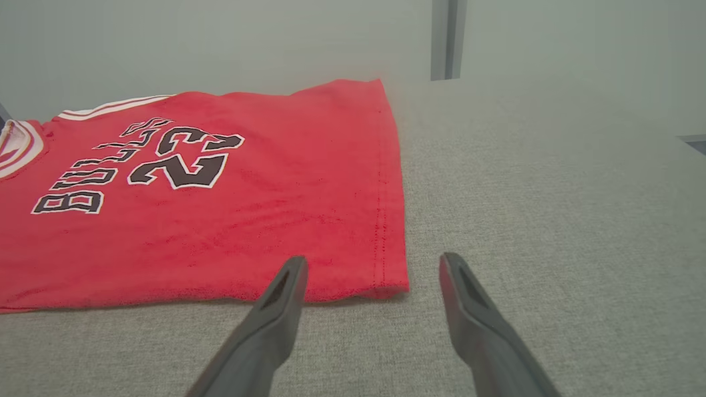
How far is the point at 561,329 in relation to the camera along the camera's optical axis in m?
0.14

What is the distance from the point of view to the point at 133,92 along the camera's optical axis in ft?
2.45

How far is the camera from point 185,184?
257 millimetres

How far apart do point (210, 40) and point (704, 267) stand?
2.581 feet

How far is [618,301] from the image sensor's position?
0.503ft

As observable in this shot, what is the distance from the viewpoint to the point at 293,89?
0.74 meters

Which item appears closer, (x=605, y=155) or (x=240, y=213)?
(x=240, y=213)

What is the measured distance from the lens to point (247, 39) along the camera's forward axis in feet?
2.26

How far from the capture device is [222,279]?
17.9 cm

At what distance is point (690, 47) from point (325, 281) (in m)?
0.96

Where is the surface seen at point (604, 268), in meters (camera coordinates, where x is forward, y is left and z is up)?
(0.168, -0.136, -0.037)

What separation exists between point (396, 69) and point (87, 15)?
1.970 feet

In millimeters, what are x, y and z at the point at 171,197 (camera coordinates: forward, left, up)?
(248, 132, 0)

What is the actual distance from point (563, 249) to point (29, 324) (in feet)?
1.00

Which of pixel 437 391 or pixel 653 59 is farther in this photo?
pixel 653 59

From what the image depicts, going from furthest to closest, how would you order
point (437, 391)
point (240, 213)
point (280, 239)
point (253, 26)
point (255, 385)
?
point (253, 26) > point (240, 213) > point (280, 239) > point (437, 391) > point (255, 385)

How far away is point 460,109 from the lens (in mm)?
340

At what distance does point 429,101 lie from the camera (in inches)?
14.35

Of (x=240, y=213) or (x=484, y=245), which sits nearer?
(x=484, y=245)

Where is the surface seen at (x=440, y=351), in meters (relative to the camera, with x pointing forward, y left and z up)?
(0.144, -0.040, -0.071)

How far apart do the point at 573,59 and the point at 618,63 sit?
10.4cm

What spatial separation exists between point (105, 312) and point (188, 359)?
0.06 m

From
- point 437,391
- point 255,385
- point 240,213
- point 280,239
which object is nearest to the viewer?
point 255,385
